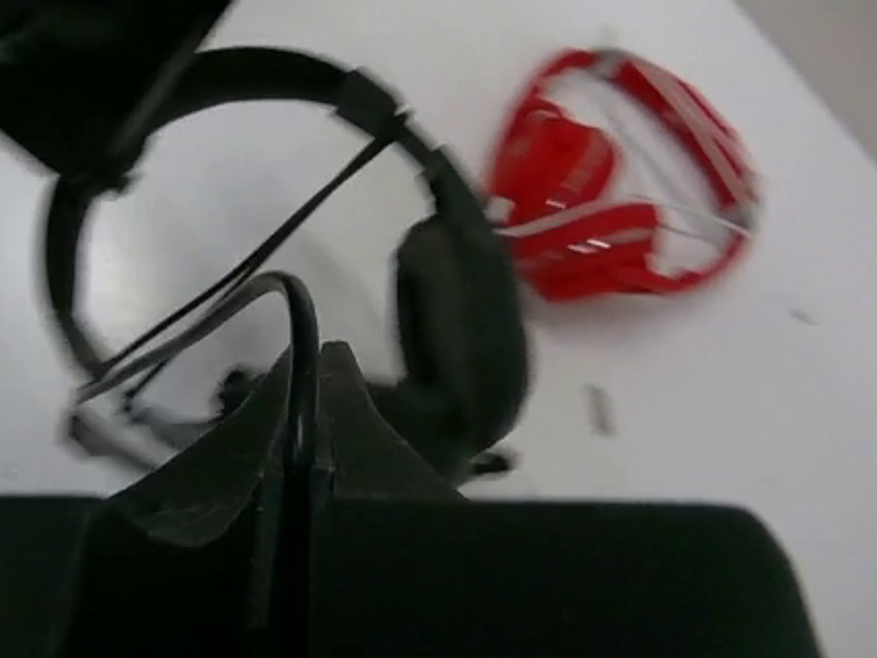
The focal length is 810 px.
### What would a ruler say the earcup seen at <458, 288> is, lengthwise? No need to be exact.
My estimate is 3 inches.

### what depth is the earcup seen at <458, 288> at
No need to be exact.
12 inches, roughly.

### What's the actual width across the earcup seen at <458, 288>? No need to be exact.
2 inches or so.

